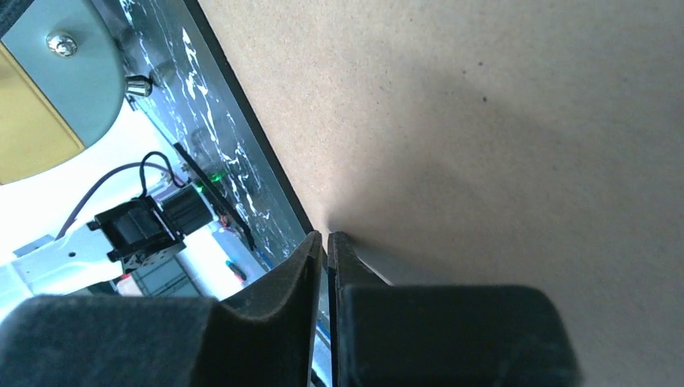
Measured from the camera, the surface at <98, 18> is thirty-two centimetres away.
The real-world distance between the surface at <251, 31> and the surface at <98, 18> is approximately thirty-one centimetres.
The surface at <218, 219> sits fifty centimetres from the camera.
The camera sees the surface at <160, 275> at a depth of two hundred thirty-eight centimetres.
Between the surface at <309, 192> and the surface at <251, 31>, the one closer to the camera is the surface at <251, 31>.
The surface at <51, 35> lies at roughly thirty centimetres from the camera.
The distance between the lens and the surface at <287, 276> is nine centimetres.
